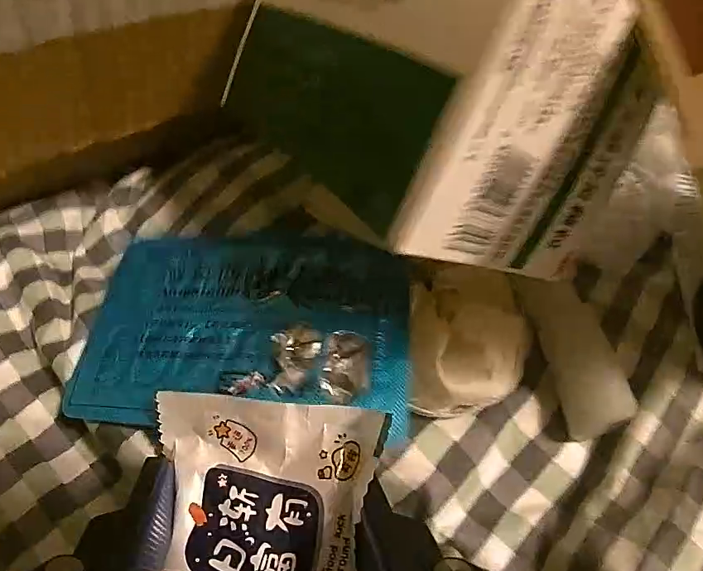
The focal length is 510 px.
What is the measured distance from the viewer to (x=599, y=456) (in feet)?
0.42

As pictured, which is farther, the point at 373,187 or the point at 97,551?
the point at 373,187

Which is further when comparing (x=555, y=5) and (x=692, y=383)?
(x=692, y=383)

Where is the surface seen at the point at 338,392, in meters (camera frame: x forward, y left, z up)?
(0.130, 0.003, -0.028)

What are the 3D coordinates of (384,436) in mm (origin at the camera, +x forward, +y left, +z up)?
(108, -8, -32)

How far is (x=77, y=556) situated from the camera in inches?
2.75

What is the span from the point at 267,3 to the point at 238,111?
0.120ft

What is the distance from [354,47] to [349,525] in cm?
10.8

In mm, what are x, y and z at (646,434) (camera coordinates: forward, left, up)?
(128, -89, -40)

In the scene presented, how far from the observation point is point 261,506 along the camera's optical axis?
4.15 inches

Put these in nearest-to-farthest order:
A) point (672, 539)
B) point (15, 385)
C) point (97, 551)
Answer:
point (97, 551) < point (672, 539) < point (15, 385)

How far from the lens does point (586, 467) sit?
12.7 cm

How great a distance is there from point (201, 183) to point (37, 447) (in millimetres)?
115

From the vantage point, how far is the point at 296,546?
0.10 meters

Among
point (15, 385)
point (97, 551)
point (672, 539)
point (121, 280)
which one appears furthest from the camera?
point (121, 280)

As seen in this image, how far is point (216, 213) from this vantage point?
0.18 metres

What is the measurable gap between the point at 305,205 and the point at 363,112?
7.0 cm

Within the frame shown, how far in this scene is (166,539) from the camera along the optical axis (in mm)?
95

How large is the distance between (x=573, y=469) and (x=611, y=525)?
0.02m

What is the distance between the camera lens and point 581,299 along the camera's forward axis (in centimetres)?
16.1

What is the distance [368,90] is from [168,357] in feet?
0.29

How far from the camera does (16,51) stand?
0.12 m

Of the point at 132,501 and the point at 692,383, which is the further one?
the point at 692,383
